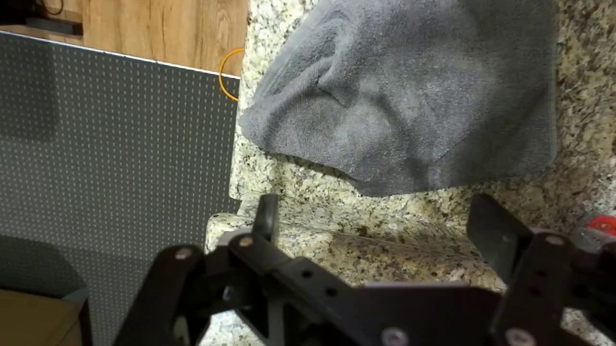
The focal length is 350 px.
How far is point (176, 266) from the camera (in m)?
0.100
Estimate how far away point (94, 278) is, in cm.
168.9
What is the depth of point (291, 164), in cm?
50.7
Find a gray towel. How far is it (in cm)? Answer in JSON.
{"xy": [409, 105], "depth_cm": 42.4}
